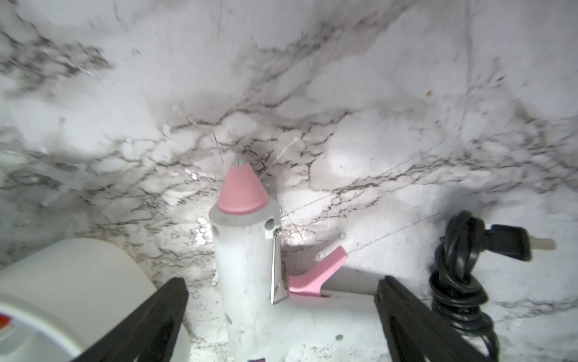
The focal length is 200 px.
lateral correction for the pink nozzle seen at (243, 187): Left
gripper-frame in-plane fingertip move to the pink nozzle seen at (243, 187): 2.3 cm left, 3.2 cm up
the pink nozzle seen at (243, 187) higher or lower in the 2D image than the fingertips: Higher
